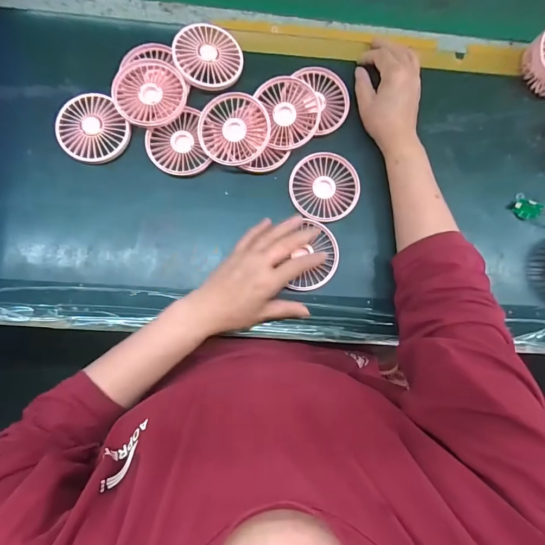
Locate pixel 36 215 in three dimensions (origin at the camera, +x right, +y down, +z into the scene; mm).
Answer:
(-290, -70, 424)

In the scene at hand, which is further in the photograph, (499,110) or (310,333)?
(499,110)

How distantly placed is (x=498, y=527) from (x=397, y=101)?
417mm

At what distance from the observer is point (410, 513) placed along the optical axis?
19.2 cm

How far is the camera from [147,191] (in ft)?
1.430

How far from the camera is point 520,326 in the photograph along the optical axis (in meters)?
0.446

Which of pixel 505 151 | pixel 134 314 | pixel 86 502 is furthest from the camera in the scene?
pixel 505 151

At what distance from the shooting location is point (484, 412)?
9.28 inches

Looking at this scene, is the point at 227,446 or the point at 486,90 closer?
the point at 227,446

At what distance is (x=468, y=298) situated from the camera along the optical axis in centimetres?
34.7

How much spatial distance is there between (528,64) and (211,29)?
430mm

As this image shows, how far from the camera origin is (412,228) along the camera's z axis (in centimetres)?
40.7

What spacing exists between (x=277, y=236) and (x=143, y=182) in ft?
0.610

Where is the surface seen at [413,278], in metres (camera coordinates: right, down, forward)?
(0.157, 0.006, 0.384)

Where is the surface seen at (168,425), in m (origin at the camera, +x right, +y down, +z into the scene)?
(-0.080, 0.117, 0.263)

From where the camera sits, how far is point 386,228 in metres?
0.439

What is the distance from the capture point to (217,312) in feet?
1.232

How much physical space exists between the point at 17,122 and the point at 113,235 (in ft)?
0.629

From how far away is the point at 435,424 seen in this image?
0.251 m

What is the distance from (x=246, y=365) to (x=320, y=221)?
0.203m

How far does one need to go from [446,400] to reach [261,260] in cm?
22.3

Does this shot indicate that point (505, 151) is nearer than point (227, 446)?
No

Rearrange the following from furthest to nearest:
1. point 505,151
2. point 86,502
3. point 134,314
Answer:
point 505,151 > point 134,314 > point 86,502
